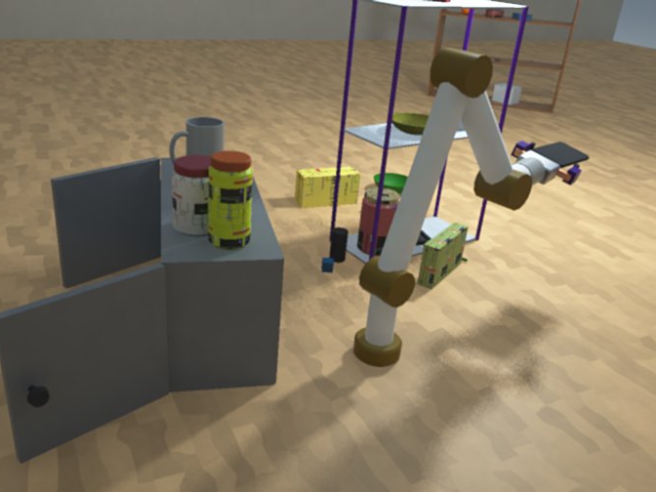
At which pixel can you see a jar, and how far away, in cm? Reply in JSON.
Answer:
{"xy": [369, 216], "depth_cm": 146.4}

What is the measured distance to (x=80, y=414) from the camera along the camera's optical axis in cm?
87.8

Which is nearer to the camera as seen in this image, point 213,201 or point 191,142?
point 213,201

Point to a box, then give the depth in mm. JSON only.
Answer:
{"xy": [322, 186], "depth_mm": 1747}

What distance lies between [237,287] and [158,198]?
494 millimetres

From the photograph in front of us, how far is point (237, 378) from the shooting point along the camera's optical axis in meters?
1.020

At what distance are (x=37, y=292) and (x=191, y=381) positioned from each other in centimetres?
45.1

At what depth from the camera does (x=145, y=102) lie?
8.784 ft

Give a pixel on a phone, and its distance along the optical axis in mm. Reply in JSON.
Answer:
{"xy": [561, 153], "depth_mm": 1333}

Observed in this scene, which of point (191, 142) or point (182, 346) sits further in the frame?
point (191, 142)

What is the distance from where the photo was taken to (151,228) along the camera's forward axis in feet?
4.469

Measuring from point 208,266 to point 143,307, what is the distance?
0.110m

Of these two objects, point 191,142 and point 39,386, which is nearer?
point 39,386

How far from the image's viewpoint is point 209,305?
0.947 meters

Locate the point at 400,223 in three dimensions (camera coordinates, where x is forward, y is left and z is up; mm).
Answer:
(1041, -120, 38)

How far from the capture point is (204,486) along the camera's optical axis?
83.7cm

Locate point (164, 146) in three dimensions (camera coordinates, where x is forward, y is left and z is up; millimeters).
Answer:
(2148, 569, 345)

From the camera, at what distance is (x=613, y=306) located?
1400 mm

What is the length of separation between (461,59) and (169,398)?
27.57 inches

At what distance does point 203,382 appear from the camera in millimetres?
1008
